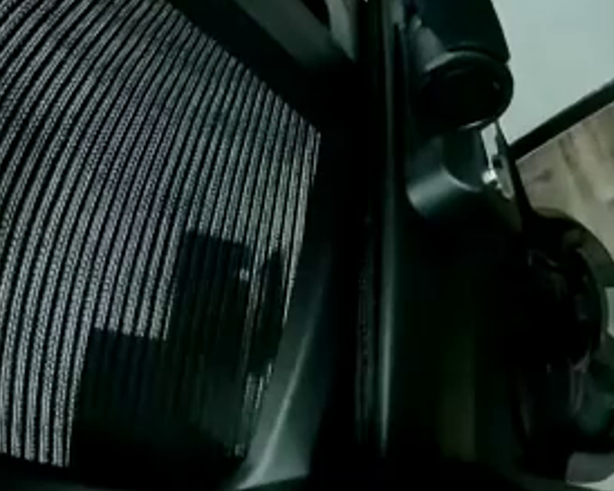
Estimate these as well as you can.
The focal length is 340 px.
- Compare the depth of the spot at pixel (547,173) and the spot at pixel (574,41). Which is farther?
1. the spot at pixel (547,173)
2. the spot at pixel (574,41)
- 1. the spot at pixel (547,173)
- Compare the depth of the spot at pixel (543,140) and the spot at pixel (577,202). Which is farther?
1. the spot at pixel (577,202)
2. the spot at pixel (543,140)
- 2. the spot at pixel (543,140)
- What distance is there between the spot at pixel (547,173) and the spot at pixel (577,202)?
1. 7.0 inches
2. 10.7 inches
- 1. 7.0 inches
